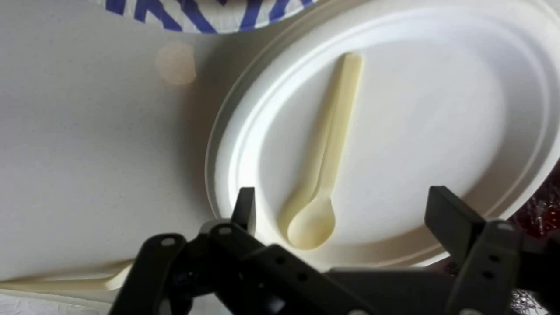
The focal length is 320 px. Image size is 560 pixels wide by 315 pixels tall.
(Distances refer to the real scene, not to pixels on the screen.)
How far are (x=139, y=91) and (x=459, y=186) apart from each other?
230 mm

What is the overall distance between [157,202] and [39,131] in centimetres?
7.7

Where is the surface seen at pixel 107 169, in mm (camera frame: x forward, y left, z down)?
(194, 106, 6)

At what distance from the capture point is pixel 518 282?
115 millimetres

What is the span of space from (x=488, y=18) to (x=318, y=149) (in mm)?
110

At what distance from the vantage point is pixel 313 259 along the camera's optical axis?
0.266 metres

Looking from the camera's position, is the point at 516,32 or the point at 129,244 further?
the point at 129,244

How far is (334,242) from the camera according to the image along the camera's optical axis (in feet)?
0.881

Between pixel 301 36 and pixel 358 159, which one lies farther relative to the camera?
pixel 358 159

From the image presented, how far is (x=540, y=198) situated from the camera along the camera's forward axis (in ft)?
0.803

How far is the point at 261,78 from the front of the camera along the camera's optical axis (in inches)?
6.31

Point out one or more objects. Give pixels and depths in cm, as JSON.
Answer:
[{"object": "plate", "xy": [407, 114], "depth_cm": 19.8}, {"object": "spoon", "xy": [335, 150], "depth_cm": 20.5}]

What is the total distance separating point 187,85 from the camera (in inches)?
6.64

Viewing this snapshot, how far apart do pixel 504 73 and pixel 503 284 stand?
0.472ft

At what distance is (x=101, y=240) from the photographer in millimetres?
230

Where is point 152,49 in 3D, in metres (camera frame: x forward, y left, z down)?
(0.155, 0.063, -0.054)

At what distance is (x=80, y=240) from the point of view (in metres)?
0.228

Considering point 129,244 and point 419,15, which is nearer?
point 419,15
